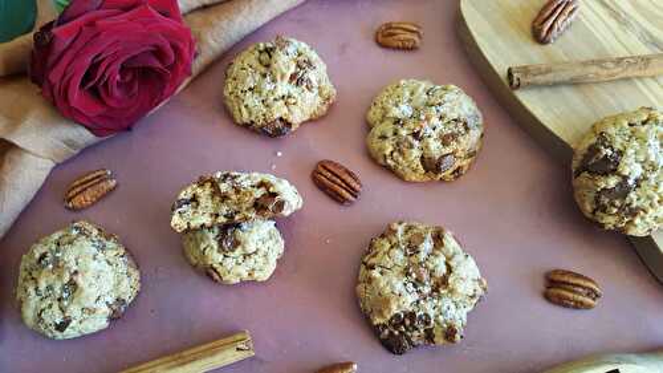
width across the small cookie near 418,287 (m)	0.06
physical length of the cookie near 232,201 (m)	0.06
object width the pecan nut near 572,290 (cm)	2
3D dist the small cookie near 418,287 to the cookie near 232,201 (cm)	11
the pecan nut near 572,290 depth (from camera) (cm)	57
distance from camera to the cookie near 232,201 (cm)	54
